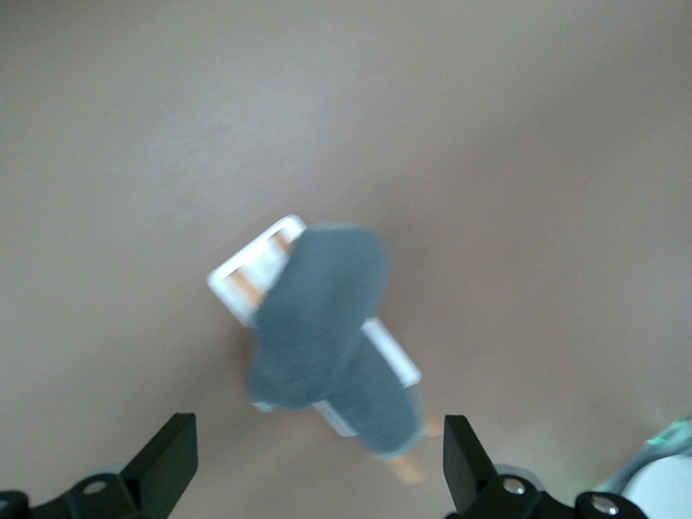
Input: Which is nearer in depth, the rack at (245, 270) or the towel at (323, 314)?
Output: The towel, it seems.
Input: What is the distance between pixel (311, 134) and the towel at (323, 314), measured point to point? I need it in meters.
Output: They're about 0.201 m apart.
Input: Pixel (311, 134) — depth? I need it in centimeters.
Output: 42.8 cm or so.
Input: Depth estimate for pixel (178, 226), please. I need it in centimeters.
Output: Around 40.9 cm.
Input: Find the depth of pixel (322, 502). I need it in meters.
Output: Roughly 0.491 m.
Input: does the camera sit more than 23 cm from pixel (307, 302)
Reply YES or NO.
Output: YES
